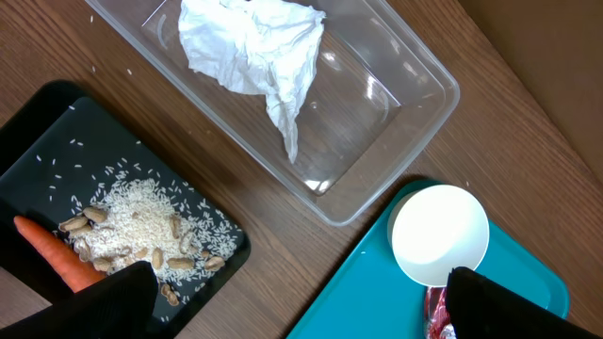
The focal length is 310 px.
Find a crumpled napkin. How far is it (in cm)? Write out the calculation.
Location: (254, 47)
Edges: (188, 64), (310, 85)
Apparent size = sqrt((310 - 188)**2 + (85 - 64)**2) = 124 px
Actual size ~ 13.5 cm
Distance = focal length * actual size / apparent size = 310 * 13.5 / 124 = 33.8 cm
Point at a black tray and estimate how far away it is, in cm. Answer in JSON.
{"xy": [39, 122], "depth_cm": 32.3}
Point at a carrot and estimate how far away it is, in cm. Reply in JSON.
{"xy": [55, 253], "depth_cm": 32.7}
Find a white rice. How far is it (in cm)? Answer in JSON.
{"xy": [141, 218], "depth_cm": 34.8}
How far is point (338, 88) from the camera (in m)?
0.375
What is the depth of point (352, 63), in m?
0.375
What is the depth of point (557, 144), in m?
0.420
